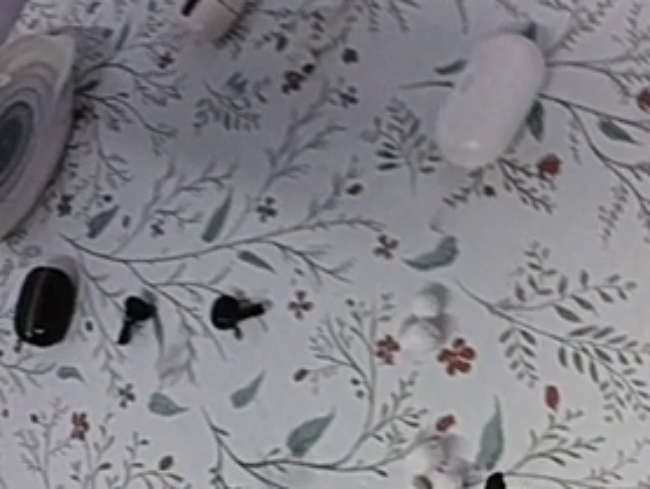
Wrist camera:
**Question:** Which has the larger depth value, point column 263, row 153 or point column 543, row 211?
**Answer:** point column 263, row 153

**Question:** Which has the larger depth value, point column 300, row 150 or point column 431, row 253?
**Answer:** point column 300, row 150

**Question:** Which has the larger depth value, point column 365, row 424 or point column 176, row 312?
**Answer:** point column 176, row 312

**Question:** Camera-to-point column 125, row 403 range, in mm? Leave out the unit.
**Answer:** 457

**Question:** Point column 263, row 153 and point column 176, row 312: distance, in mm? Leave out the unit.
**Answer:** 104

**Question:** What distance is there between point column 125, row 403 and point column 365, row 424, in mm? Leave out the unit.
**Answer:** 166

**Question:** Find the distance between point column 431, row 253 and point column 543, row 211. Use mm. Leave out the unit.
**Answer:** 57

